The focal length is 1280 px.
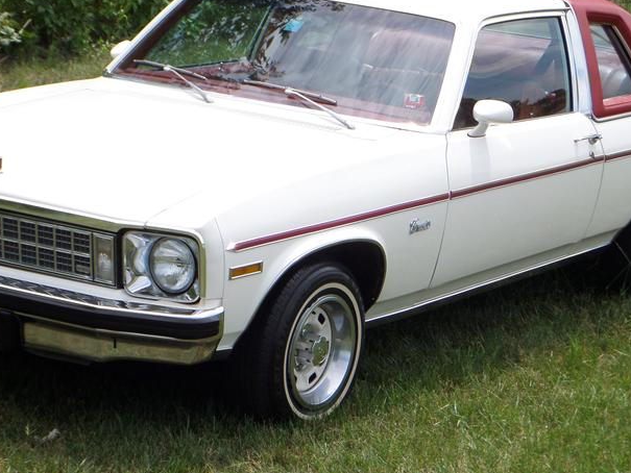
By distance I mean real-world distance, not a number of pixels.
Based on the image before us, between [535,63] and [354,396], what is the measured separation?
1834 mm

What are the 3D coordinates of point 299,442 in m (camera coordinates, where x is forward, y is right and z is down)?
(4.74, -0.06, 0.76)

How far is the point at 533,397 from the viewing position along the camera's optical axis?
17.3 ft

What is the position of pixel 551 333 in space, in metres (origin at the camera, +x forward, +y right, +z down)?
(6.04, 1.10, 0.46)

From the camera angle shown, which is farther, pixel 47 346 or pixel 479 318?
pixel 479 318

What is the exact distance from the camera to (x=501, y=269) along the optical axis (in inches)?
226

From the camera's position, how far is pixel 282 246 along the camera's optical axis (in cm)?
452

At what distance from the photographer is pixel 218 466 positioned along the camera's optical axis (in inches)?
179

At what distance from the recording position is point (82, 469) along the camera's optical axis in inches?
174

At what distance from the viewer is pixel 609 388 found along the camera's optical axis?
5366mm

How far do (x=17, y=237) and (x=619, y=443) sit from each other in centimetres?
233

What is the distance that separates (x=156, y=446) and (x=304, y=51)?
193 centimetres

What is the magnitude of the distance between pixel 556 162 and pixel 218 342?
6.69ft

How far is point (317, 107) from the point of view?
531 centimetres

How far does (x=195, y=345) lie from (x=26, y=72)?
6840mm

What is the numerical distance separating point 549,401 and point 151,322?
1.81 metres

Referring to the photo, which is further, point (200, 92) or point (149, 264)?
point (200, 92)

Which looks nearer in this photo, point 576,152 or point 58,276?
point 58,276

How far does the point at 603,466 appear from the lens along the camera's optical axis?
4.60 meters

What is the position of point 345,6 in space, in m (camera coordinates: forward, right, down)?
(5.68, 0.13, -1.02)

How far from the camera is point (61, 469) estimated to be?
444 cm
